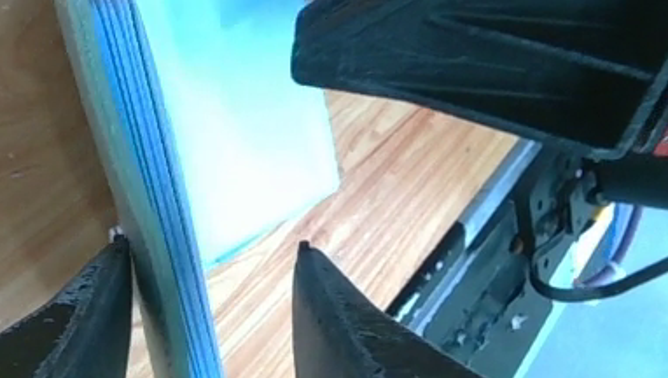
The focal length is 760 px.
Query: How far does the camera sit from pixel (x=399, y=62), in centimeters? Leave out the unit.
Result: 18.5
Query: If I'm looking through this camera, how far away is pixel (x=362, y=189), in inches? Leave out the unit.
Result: 11.7
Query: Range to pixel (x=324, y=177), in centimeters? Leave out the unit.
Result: 25.0
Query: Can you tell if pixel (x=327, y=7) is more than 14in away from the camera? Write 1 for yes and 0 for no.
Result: 0
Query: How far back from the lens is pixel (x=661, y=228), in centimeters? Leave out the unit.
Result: 63.6
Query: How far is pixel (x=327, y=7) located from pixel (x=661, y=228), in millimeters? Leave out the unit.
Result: 522
